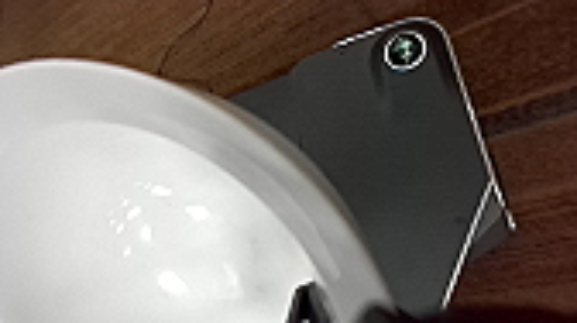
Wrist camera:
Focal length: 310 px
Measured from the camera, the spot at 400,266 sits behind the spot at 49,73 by 10.1 inches.
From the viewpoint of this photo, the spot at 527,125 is 22.4 inches away.
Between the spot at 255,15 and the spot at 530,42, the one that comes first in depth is the spot at 530,42.
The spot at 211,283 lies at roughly 6.6 inches from the camera.
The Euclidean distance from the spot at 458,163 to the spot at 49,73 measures 15.4 inches.
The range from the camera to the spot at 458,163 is 14.7 inches.
